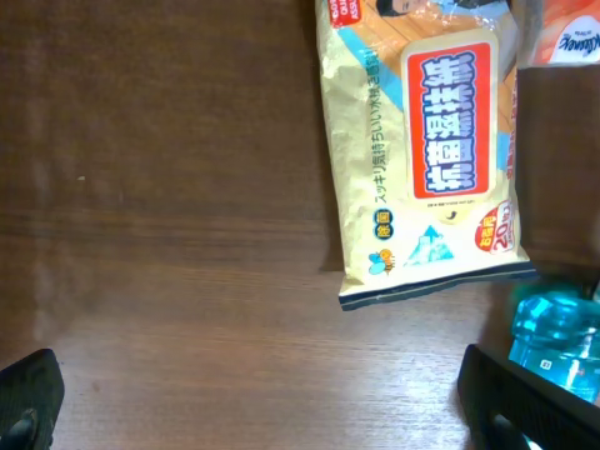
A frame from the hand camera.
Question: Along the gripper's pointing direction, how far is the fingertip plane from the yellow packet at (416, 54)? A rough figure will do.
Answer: 0.18m

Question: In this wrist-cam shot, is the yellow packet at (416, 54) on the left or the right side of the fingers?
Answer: right

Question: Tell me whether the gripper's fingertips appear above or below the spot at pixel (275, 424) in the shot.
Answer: above

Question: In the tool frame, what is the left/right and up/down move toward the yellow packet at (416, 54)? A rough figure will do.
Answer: right: 0.09m / up: 0.06m

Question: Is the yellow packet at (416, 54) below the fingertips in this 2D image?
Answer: no

